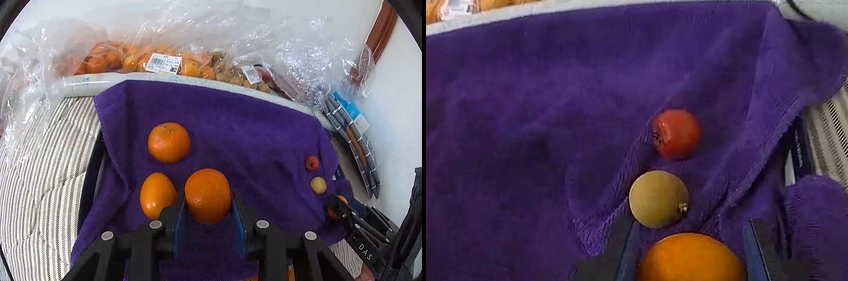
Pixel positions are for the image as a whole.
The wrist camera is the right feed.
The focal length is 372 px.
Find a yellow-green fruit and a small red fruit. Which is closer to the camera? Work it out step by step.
Yellow-green fruit: at (658, 199), depth ≈ 14.5 cm
Small red fruit: at (676, 135), depth ≈ 16.8 cm
Depths: 14.5 < 16.8
Answer: yellow-green fruit
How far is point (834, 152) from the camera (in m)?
0.182
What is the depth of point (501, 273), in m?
0.143
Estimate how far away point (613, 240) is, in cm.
10.3
